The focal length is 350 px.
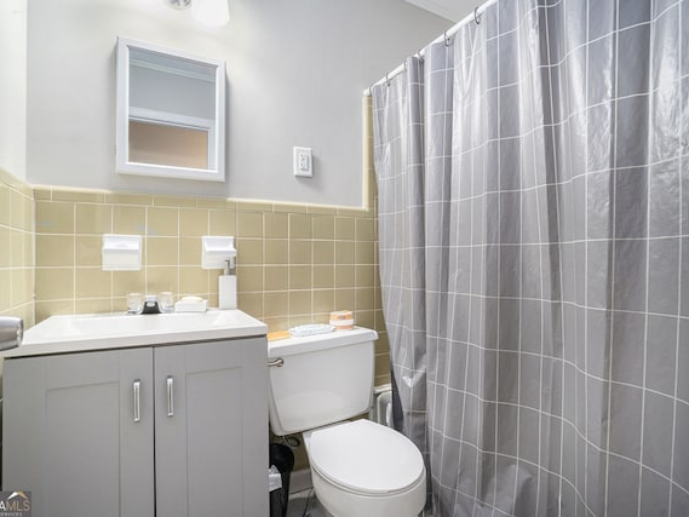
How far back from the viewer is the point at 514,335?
109 centimetres

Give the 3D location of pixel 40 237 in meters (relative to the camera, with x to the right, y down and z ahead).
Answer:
(-1.02, -0.07, 1.17)

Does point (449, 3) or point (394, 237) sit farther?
point (449, 3)

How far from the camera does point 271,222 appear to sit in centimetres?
153

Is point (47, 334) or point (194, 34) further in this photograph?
point (194, 34)

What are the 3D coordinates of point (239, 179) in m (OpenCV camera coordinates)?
(-0.45, -0.33, 1.48)

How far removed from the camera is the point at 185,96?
54.4 inches

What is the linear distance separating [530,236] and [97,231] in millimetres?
1448

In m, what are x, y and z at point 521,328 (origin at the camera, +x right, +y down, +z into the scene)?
(0.54, 0.21, 1.08)

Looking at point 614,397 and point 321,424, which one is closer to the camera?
point 614,397

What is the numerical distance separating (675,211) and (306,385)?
118 cm

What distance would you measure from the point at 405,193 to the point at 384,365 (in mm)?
881

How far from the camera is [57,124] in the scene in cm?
119

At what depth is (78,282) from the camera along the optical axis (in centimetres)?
121

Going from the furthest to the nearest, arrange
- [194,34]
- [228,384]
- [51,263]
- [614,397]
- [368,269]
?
[368,269]
[194,34]
[51,263]
[228,384]
[614,397]

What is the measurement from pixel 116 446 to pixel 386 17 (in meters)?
2.14

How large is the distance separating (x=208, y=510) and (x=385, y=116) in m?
1.62

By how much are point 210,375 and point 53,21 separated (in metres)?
1.31

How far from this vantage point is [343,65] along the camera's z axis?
172cm

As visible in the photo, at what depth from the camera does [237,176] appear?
148cm

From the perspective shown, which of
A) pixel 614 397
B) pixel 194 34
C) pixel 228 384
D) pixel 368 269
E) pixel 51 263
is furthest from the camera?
pixel 368 269

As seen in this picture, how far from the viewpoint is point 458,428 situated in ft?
4.03

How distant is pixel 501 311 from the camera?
1104mm
